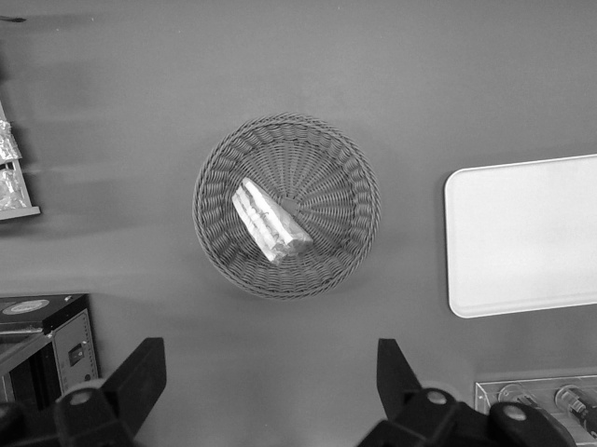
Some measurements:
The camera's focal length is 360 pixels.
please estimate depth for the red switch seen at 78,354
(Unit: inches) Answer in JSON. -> {"answer_in": 23.7}
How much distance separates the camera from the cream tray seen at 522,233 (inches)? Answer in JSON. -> {"answer_in": 24.7}
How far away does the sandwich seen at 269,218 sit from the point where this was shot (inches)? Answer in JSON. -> {"answer_in": 20.5}
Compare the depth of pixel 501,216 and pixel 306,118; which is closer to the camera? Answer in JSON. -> {"answer": "pixel 306,118"}
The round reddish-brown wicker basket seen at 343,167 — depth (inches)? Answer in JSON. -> {"answer_in": 23.1}
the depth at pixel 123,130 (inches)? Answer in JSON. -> {"answer_in": 23.3}
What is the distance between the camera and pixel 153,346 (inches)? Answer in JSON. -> {"answer_in": 5.4}
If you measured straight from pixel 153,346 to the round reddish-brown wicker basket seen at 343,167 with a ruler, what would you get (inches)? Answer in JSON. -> {"answer_in": 19.2}
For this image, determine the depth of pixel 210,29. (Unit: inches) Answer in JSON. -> {"answer_in": 22.4}
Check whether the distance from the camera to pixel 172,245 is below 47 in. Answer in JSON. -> {"answer": true}
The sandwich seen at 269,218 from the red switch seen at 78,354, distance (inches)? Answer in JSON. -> {"answer_in": 16.1}
